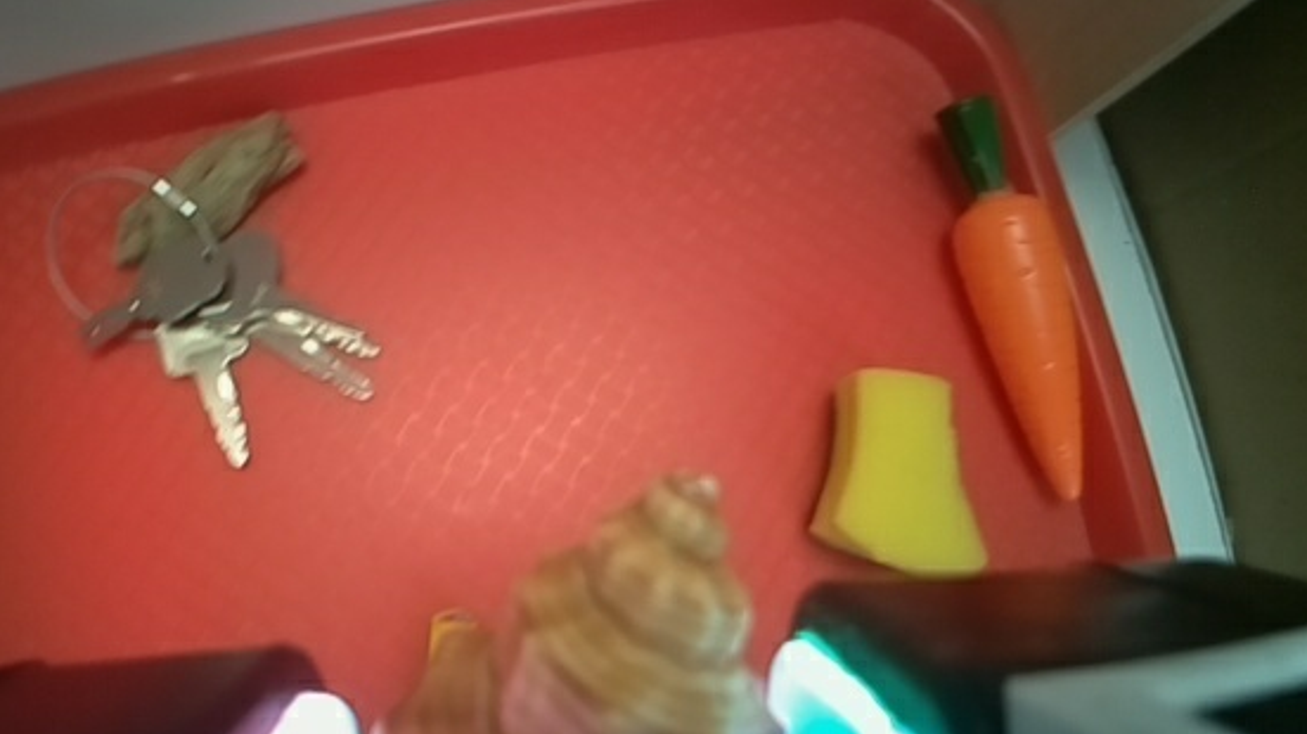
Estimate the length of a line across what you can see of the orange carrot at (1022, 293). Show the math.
True size ≈ 11.4 cm
Edge pixels: (952, 106), (1083, 457)
Apparent size = sqrt((1083 - 952)^2 + (457 - 106)^2) = 375 px
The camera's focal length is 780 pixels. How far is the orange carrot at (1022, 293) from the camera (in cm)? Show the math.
Distance = focal length * true size / apparent size = 780 * 11.4 / 375 = 23.7 cm
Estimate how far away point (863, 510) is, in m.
0.209
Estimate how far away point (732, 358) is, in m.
0.242
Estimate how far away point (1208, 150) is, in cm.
23.0
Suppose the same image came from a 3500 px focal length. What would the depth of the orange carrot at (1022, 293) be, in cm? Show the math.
Distance = focal length * true size / apparent size = 3500 * 11.4 / 375 = 106.4 cm
